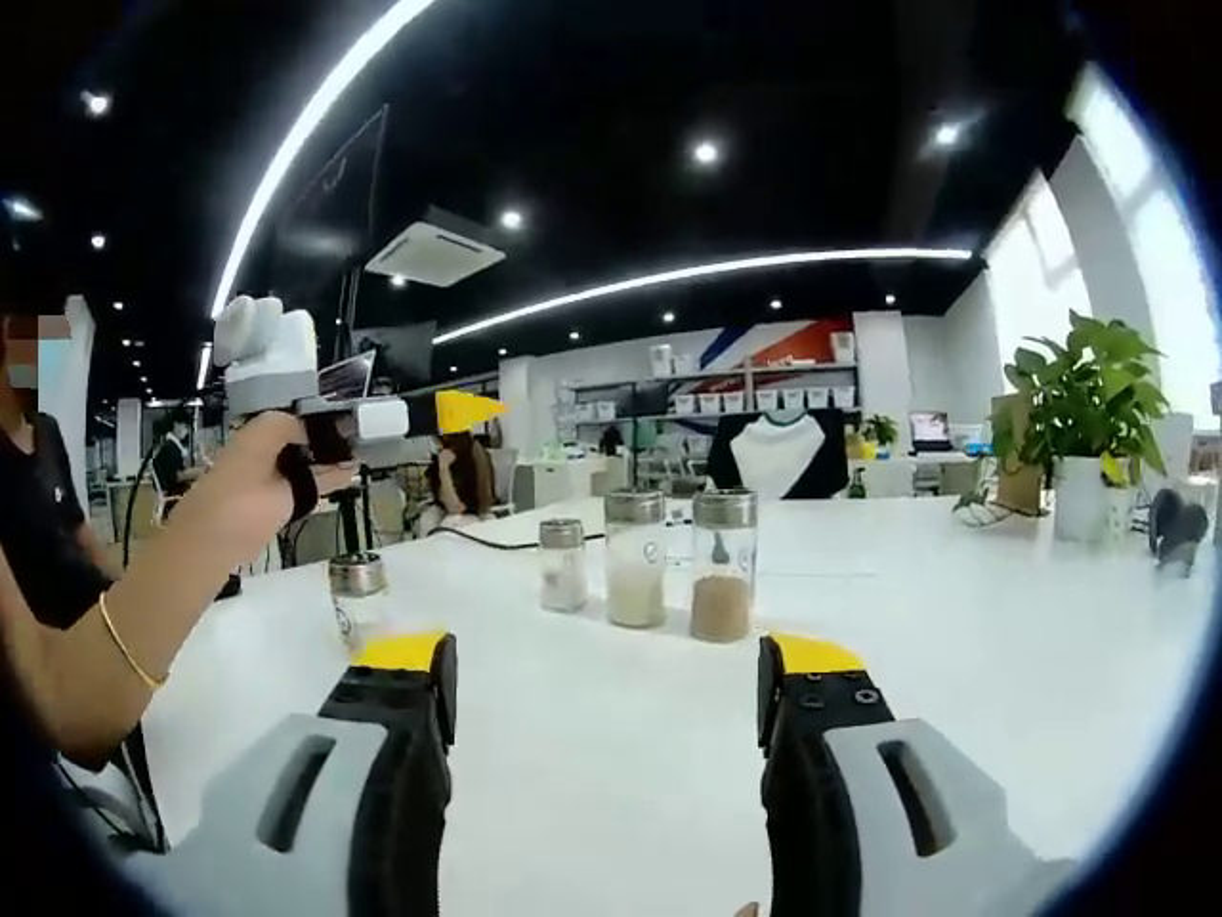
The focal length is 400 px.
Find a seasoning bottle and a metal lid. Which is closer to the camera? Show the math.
Seasoning bottle: at (562, 535), depth ≈ 38.2 cm
Metal lid: at (638, 507), depth ≈ 33.8 cm
Depths: 33.8 < 38.2
Answer: metal lid
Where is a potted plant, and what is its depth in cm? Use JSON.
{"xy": [881, 428], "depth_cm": 258.5}
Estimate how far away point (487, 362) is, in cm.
582.7
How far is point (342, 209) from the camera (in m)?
2.116
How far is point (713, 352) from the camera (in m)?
5.456
